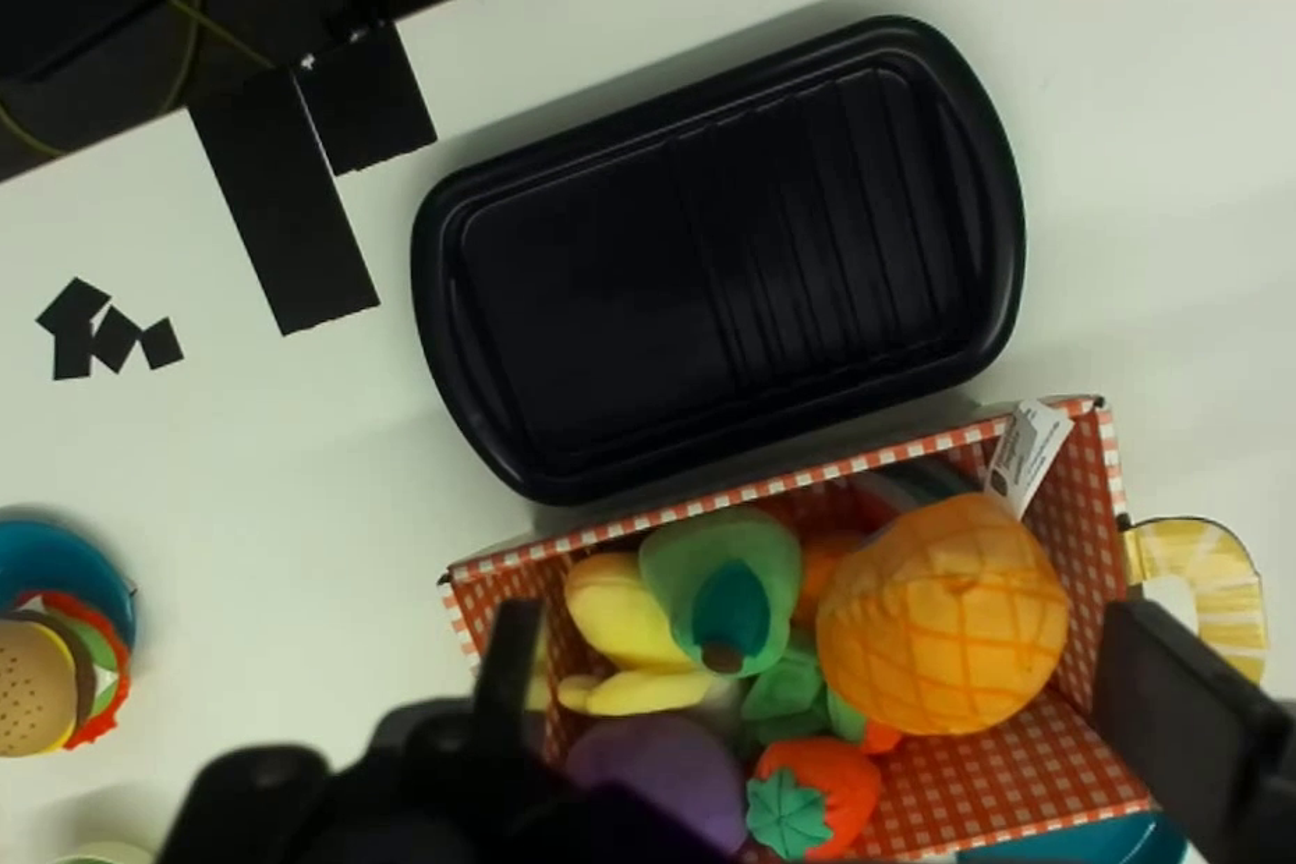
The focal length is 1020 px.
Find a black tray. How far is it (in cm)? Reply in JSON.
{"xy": [721, 273], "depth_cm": 45.8}
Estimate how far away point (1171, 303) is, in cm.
45.8
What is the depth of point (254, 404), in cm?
49.6
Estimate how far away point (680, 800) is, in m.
0.42
